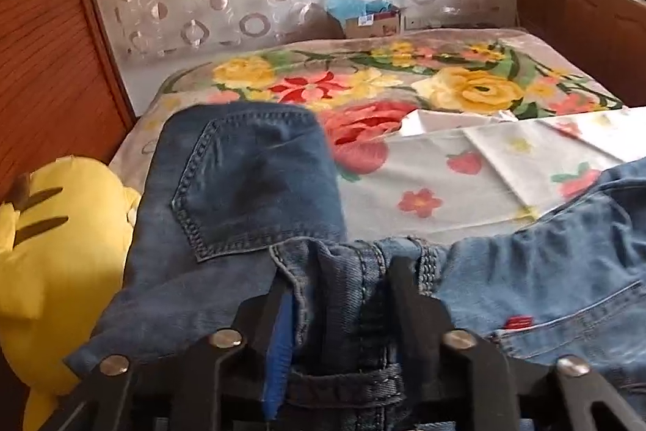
Check whether the width of the back pocket at x=256, y=184 is under 9 cm.
A. Yes
B. No
Answer: B. No
Which is closer: the yellow plush toy at x=46, y=269, the jeans at x=606, y=280?
A. the jeans
B. the yellow plush toy
Answer: A. the jeans
